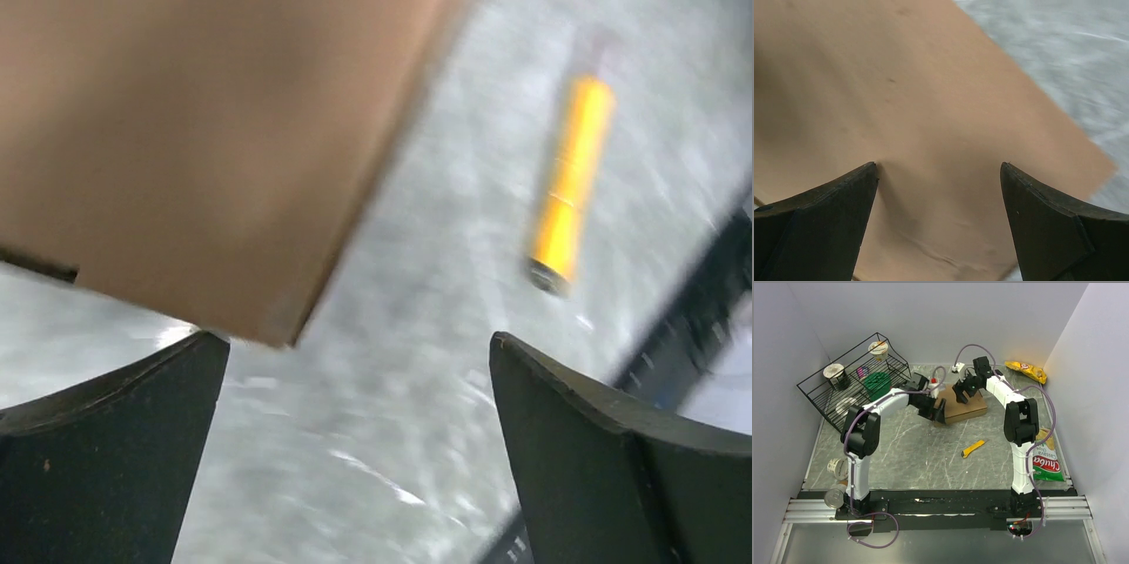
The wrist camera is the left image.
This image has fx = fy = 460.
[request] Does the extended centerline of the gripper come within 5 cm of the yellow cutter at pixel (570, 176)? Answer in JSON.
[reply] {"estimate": false}
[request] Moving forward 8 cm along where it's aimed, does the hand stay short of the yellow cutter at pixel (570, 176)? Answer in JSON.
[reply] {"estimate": true}
